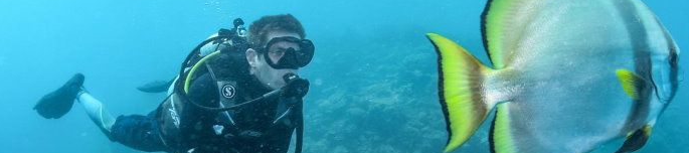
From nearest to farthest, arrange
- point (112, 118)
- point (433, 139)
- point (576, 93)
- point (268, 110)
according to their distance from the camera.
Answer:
1. point (576, 93)
2. point (268, 110)
3. point (112, 118)
4. point (433, 139)

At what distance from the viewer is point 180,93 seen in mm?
3614

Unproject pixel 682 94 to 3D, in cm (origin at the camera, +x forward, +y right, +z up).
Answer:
(2294, 1600, -84)

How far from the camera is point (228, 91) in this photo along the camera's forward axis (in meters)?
3.63

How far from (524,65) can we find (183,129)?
133 inches

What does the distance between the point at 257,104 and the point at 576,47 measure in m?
2.99

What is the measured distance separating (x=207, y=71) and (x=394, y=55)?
13.3 m

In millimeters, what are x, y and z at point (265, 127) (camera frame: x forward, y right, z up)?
(3635, -572, -367)

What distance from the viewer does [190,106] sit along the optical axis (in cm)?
373

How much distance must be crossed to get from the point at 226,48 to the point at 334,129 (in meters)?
7.05

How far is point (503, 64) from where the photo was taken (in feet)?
2.60

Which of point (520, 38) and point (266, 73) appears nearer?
point (520, 38)

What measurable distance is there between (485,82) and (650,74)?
26cm

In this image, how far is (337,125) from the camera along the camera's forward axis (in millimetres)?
11108

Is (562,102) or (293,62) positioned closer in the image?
(562,102)

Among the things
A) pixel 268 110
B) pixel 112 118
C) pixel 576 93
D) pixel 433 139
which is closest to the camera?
pixel 576 93

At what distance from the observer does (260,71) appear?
3828mm

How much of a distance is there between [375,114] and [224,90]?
749 cm

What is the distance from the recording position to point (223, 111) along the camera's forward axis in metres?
3.50

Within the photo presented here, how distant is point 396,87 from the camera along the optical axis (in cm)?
1265

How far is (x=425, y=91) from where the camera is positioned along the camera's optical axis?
12.3m

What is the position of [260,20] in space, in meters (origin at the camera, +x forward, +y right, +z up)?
(4.17, -0.70, 0.46)

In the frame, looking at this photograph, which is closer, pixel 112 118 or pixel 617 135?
pixel 617 135
